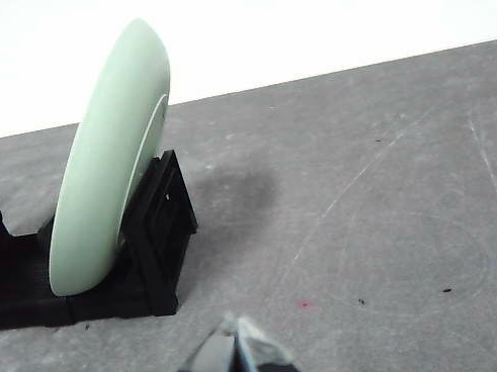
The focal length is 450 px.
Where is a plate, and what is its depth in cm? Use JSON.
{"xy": [114, 146], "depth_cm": 24.4}
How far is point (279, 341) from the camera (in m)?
0.287
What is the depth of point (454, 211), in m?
0.355
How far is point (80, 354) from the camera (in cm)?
31.5
